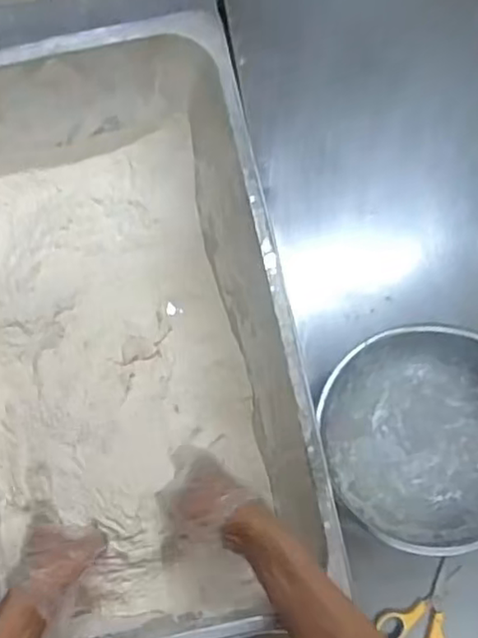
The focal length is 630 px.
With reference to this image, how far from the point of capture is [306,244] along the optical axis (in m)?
0.769

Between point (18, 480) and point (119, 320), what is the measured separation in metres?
0.200

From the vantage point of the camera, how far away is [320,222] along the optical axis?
77.5 cm

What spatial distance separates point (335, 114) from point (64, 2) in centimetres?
33.0

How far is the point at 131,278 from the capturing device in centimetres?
71.4

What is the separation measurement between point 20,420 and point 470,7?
2.230ft

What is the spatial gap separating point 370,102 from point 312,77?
0.070m

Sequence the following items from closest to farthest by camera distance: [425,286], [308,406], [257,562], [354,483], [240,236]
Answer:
[257,562] → [308,406] → [240,236] → [354,483] → [425,286]

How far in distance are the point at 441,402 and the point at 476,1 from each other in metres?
0.452

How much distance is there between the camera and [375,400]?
0.723 metres

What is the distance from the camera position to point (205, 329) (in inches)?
27.02

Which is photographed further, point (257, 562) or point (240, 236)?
point (240, 236)

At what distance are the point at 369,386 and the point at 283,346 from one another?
0.197m

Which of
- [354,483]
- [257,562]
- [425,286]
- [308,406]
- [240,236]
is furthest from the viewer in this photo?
[425,286]

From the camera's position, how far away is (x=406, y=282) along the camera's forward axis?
2.501 feet

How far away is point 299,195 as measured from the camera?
777 mm

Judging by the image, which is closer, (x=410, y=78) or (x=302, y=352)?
(x=302, y=352)

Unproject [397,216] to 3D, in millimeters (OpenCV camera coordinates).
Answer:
(165, -101, 785)

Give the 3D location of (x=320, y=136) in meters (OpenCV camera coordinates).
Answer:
(0.080, -0.189, 0.793)

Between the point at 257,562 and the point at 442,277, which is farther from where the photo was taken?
the point at 442,277

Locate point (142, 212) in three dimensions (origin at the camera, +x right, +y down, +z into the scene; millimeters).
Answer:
(-108, -110, 723)

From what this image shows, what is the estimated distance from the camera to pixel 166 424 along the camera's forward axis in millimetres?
613

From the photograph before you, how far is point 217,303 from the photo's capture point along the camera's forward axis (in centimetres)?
70.4
